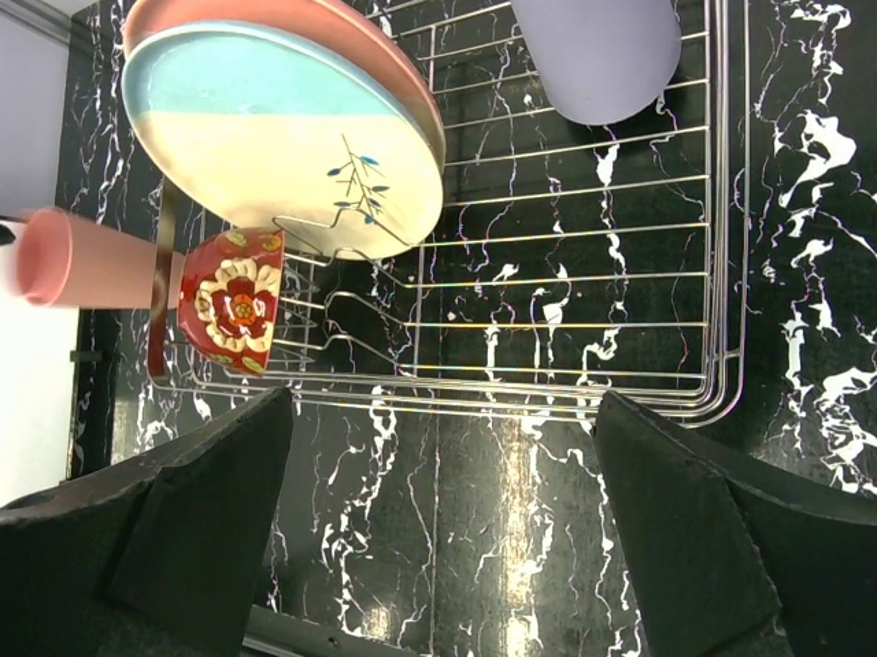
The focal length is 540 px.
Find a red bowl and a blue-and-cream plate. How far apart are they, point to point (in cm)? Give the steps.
Red bowl: at (233, 274), depth ≈ 35.8 cm
Blue-and-cream plate: at (266, 126), depth ≈ 32.6 cm
Offset across the image ≈ 9.3 cm
Depth offset = 35.8 - 32.6 = 3.2 cm
Total distance = √(offset across the image² + depth offset²) = √(9.3² + 3.2²) = 9.8 cm
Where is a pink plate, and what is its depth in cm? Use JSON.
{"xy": [330, 23], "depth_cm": 27.1}
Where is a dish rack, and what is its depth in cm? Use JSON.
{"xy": [562, 288], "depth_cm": 37.6}
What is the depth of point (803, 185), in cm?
31.3
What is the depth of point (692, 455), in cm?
9.5
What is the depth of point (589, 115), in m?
0.338
